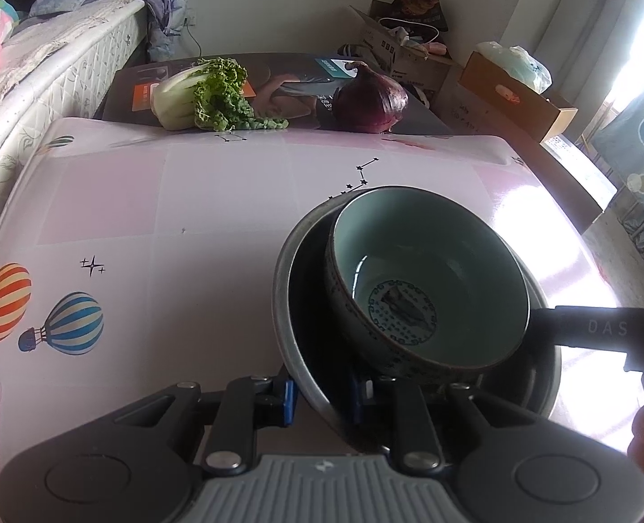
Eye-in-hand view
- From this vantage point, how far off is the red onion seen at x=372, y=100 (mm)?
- About 381 millimeters.
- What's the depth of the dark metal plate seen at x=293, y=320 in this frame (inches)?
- About 5.3 inches.
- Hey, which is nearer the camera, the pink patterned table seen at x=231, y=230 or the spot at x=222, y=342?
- The spot at x=222, y=342.
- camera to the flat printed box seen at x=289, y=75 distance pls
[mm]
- About 524 millimeters.
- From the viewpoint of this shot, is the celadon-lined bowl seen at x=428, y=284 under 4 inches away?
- Nope.
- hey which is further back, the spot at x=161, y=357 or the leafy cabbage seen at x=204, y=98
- The leafy cabbage seen at x=204, y=98.
